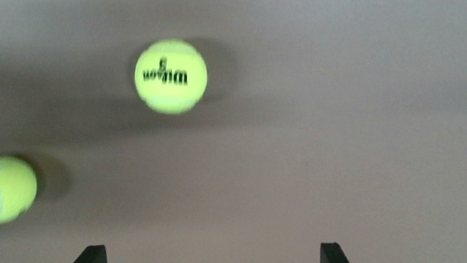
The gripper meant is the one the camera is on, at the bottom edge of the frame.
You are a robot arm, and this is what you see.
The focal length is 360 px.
tool tip to the tennis ball at pixel x=170, y=73 - 19.2 cm
